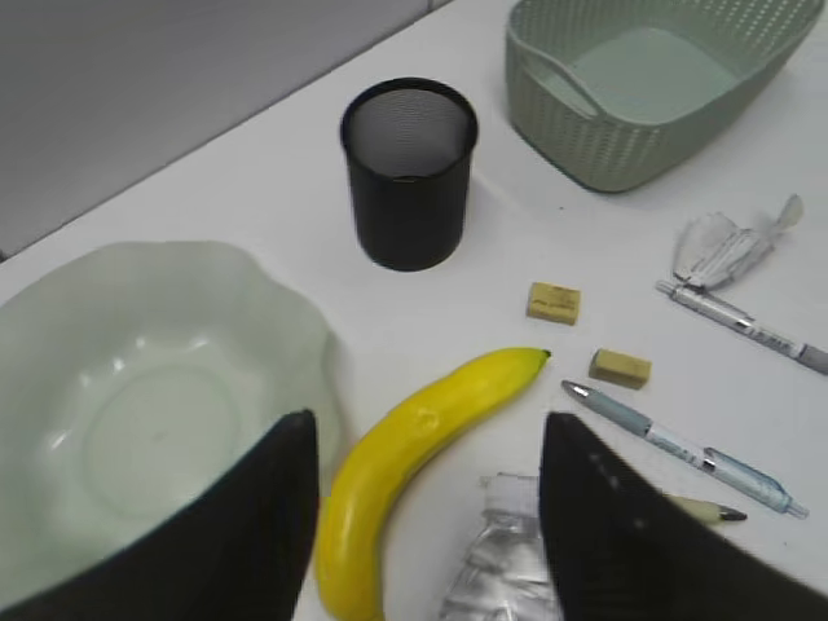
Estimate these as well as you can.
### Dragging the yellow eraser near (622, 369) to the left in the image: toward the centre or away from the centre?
Toward the centre.

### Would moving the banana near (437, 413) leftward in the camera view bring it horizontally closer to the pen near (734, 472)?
No.

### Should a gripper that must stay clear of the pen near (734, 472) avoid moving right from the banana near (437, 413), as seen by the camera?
Yes.

